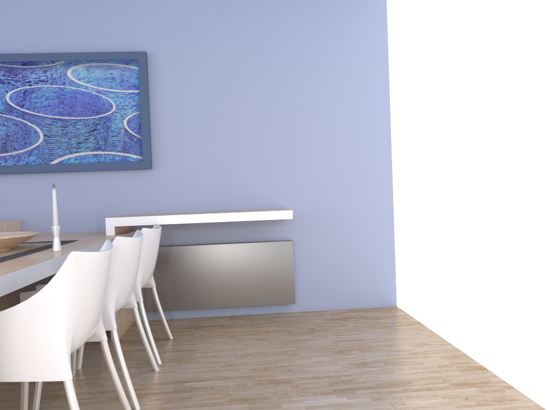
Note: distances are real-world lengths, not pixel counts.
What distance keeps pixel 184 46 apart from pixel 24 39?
1213 mm

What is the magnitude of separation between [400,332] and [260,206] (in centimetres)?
141

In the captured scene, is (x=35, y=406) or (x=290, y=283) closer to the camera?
(x=35, y=406)

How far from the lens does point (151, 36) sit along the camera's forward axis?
12.2ft

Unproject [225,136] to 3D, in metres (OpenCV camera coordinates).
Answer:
(-0.38, -0.55, 3.77)

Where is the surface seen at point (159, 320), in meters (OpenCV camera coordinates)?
(-0.90, 0.91, 3.74)

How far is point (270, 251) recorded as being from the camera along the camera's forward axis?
3.73 m

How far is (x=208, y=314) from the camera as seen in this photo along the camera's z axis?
378cm

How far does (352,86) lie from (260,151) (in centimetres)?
91

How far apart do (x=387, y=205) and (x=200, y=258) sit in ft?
5.16

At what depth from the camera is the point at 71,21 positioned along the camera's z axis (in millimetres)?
3662

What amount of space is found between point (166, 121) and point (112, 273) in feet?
6.01

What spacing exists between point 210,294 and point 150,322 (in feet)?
1.68

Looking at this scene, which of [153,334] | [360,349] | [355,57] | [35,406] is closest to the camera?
[35,406]

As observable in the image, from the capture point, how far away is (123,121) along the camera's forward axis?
3637 mm

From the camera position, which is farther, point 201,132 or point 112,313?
point 201,132

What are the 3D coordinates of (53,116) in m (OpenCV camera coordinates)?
(-1.67, -0.68, 3.60)

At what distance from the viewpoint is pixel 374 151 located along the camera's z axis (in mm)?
3858

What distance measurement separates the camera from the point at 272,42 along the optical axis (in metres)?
3.78

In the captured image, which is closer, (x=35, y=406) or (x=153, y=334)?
(x=35, y=406)

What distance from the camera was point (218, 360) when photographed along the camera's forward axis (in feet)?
9.10

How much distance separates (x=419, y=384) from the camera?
2319 millimetres

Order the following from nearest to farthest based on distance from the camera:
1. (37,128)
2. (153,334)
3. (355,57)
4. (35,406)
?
(35,406)
(153,334)
(37,128)
(355,57)
